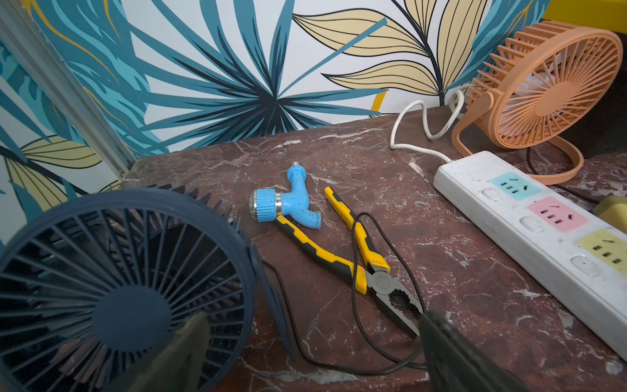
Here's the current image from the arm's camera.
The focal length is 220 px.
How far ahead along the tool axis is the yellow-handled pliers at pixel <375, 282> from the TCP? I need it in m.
About 0.081 m.
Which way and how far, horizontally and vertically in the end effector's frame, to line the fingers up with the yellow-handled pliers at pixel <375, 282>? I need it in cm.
5.7 cm to the right, 6.7 cm down.
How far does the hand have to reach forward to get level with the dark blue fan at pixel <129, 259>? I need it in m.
About 0.030 m.
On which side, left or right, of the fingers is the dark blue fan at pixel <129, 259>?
Left.
